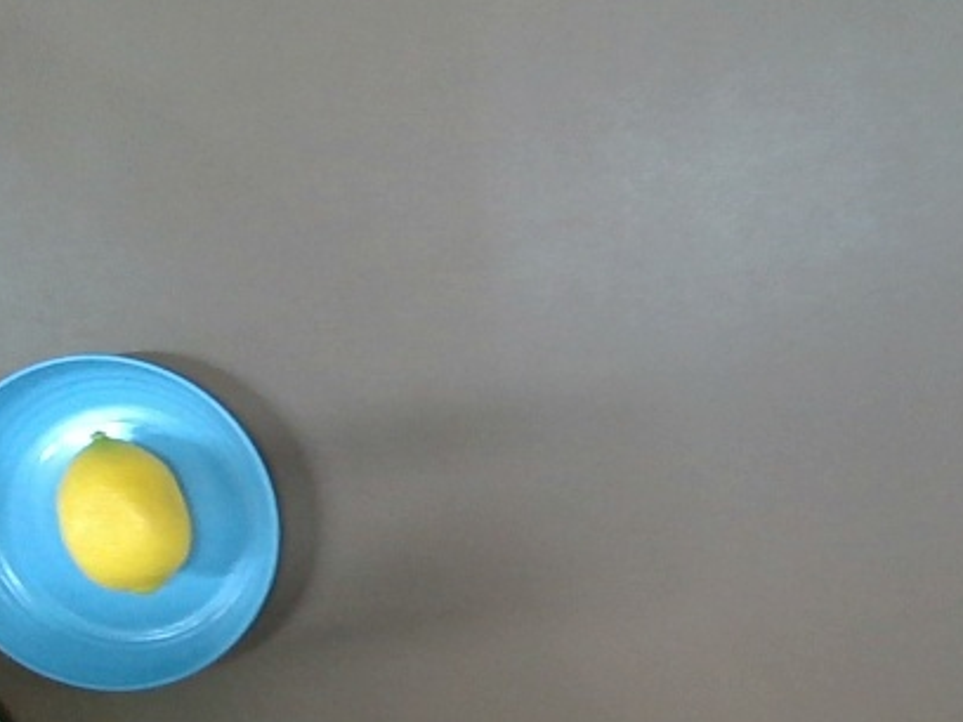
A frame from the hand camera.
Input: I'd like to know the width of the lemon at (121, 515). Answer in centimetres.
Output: 7.9
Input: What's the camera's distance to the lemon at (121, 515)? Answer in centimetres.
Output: 48.2
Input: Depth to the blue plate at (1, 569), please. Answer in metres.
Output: 0.538
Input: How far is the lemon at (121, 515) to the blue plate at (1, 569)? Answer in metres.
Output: 0.121
